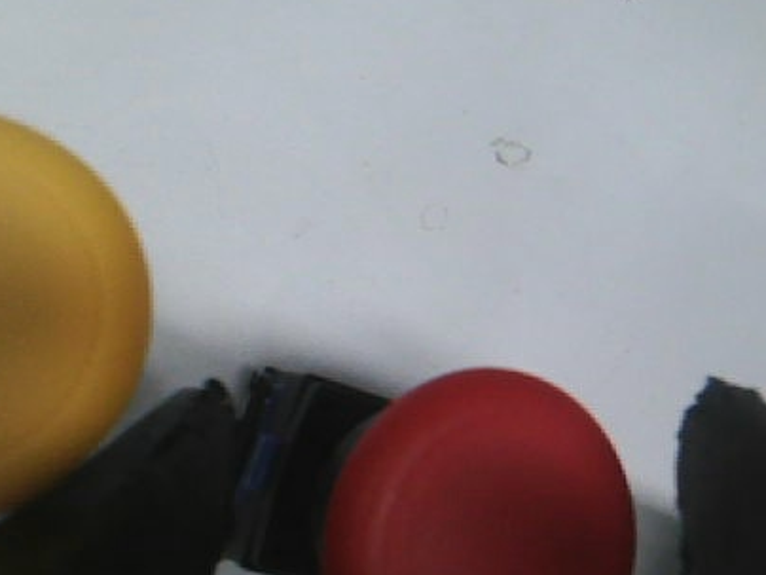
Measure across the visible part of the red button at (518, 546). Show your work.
Physical size ≈ 3.8 cm
Edges: (325, 546), (634, 546)
Size in pixels = 634 - 325 = 309 px
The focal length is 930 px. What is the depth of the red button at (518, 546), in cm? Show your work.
Depth = focal length × physical size / size in pixels = 930 × 3.8 / 309 = 11.4 cm
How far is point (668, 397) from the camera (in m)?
0.210
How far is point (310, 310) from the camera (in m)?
0.178
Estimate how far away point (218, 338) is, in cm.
17.0
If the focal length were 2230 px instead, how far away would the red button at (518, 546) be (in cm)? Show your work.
Depth = focal length × physical size / size in pixels = 2230 × 3.8 / 309 = 27.4 cm
